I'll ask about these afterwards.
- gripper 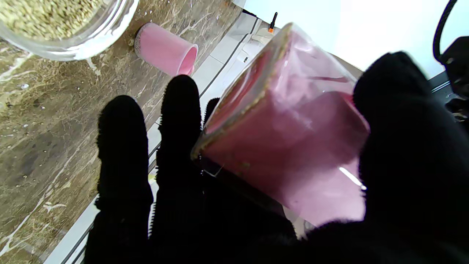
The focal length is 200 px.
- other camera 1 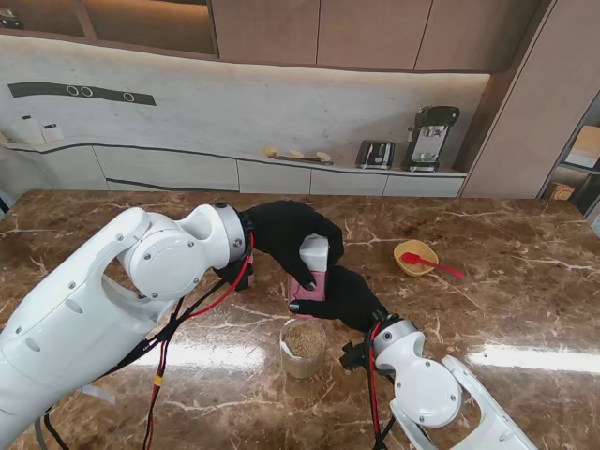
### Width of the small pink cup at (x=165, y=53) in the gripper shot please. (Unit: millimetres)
56

